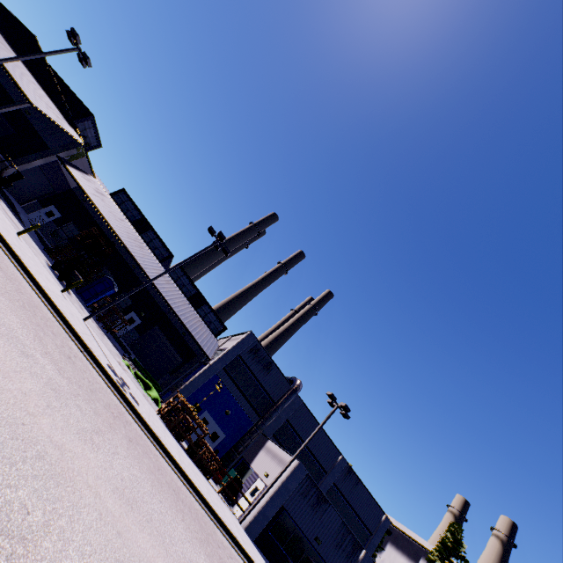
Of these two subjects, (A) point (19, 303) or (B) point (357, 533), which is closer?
(A) point (19, 303)

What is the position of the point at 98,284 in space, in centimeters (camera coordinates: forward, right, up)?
(2555, -1665, -28)

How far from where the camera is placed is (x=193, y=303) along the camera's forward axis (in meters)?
36.8

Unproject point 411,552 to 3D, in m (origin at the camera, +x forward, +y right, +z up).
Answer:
(43.69, 20.14, -42.12)

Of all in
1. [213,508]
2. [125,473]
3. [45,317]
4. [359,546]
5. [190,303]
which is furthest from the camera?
[190,303]

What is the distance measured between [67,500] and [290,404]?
2566cm

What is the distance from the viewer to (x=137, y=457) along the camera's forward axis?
909cm

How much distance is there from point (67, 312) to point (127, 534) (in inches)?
451

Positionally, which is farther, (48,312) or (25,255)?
(25,255)

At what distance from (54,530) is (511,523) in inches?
2636

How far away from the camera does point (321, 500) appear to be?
1947cm

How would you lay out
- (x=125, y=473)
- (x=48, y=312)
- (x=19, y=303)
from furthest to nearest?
(x=48, y=312)
(x=19, y=303)
(x=125, y=473)

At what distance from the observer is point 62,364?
872cm

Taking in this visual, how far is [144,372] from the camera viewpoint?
81.4ft

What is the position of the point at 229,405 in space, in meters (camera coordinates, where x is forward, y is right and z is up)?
(26.03, -4.84, -11.43)

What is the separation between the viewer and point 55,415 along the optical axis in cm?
601

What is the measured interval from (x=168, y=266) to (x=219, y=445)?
82.5 feet

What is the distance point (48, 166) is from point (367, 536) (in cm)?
4815

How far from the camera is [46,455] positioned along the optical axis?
473cm

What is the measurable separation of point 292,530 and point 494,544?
4732cm

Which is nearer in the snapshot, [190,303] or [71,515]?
[71,515]

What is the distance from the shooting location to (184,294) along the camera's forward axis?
36656 millimetres
